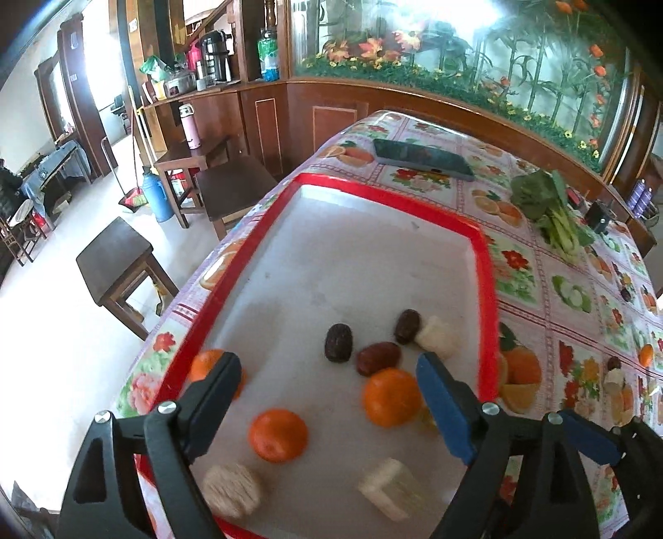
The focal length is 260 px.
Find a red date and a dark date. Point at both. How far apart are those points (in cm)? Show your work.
Red date: at (377, 358), depth ≈ 15.5 cm
Dark date: at (339, 342), depth ≈ 16.2 cm
Difference across the image ≈ 2.6 cm
Depth difference = 16.2 − 15.5 = 0.7 cm
Straight-line distance = √(difference across the image² + depth difference²) = √(2.6² + 0.7²) = 2.7 cm
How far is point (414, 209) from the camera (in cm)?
23.8
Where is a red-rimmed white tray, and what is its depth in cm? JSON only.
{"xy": [482, 265], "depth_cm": 20.5}
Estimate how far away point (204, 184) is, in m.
0.820
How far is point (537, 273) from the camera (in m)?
0.227
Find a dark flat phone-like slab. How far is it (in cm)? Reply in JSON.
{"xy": [422, 159], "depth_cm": 33.7}
